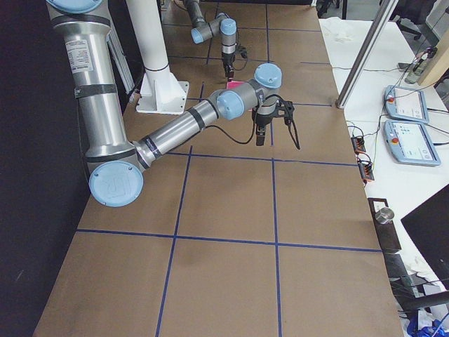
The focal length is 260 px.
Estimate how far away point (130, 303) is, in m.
0.889
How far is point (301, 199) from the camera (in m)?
1.117
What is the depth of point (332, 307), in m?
0.881
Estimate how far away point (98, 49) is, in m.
0.558
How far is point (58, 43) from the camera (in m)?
0.938
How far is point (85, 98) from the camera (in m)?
0.572
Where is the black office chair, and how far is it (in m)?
(415, 11), 2.998 m
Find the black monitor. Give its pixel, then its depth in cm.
(427, 225), 88.7 cm
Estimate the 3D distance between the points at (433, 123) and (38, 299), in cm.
214.6
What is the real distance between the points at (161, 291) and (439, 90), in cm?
203.8
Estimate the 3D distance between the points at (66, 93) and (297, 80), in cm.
123.3
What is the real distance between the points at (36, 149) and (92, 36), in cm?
54.3
